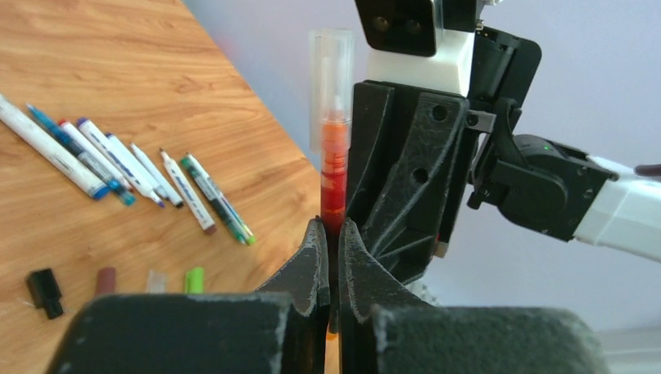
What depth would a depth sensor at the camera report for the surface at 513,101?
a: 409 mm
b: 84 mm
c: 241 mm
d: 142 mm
c: 241 mm
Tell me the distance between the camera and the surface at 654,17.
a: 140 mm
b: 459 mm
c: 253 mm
b: 459 mm
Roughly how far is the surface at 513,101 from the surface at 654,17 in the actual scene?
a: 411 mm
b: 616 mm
a: 411 mm
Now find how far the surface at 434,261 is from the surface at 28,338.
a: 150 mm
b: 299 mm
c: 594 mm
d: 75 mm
c: 594 mm
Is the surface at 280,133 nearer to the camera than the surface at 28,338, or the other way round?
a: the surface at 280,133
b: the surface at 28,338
b: the surface at 28,338
